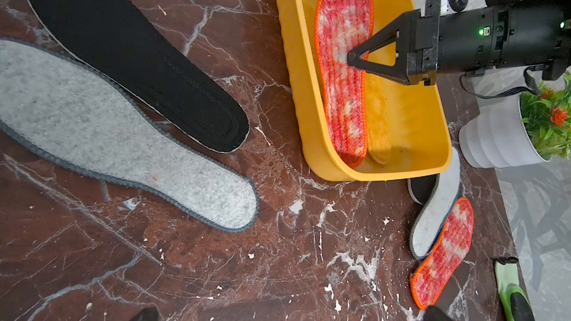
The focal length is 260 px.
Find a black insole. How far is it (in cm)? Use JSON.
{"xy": [130, 49], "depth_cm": 25.4}
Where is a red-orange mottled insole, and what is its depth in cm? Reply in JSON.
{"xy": [343, 110], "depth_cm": 34.4}
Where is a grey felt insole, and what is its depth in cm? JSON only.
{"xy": [102, 131], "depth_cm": 22.7}
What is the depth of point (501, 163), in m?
0.511
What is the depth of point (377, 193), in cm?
39.7
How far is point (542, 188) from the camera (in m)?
0.589
